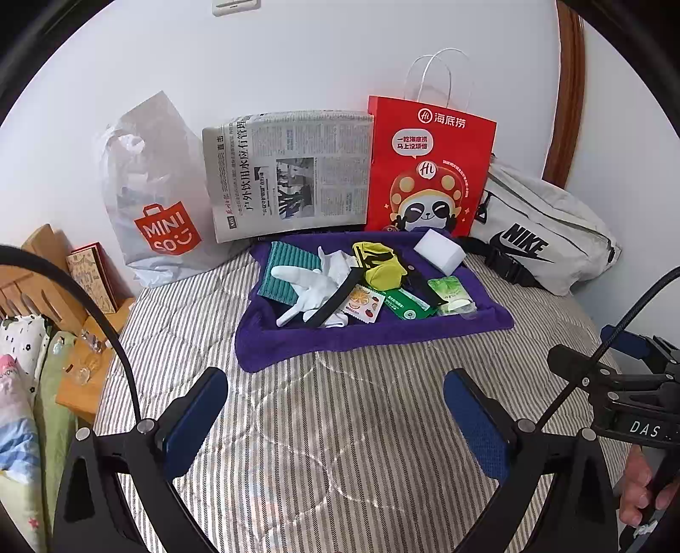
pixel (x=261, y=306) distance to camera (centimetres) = 32
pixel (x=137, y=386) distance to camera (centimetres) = 26
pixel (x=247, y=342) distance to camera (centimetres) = 29
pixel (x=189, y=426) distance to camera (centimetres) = 7
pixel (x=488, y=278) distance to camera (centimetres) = 44
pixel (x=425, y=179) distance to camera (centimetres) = 41
